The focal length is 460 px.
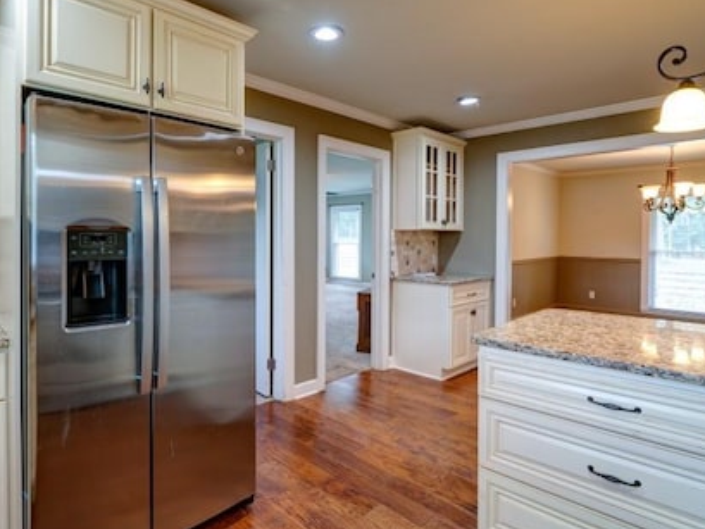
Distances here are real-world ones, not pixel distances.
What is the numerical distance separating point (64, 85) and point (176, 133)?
42cm

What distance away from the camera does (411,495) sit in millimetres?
2412

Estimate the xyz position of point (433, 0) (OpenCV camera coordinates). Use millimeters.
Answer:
(365, -1223, 2087)

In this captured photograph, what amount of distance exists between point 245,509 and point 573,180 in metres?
7.19

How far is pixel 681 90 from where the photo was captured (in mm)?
1799

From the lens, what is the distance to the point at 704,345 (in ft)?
6.04

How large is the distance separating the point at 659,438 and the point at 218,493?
1.71 metres

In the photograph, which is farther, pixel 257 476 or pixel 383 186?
pixel 383 186

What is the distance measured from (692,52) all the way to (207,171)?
287 centimetres

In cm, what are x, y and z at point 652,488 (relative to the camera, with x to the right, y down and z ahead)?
(94, 70, 158)

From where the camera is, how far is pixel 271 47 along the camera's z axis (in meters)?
2.55

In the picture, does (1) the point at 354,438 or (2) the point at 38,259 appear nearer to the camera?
(2) the point at 38,259

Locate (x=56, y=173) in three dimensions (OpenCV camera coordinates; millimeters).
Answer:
(-1008, -311, 1456)

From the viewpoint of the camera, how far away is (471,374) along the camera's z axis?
14.8 ft

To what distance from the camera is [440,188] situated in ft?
14.7

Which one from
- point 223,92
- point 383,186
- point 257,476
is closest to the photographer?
point 223,92

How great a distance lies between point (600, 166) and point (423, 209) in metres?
3.99

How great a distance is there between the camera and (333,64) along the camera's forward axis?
9.31ft

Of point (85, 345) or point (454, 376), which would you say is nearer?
point (85, 345)

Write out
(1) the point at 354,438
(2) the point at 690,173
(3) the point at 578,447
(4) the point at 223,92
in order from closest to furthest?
(3) the point at 578,447 < (4) the point at 223,92 < (1) the point at 354,438 < (2) the point at 690,173

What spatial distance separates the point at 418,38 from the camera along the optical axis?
249 cm

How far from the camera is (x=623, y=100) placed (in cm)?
377

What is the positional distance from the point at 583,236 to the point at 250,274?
6.88m
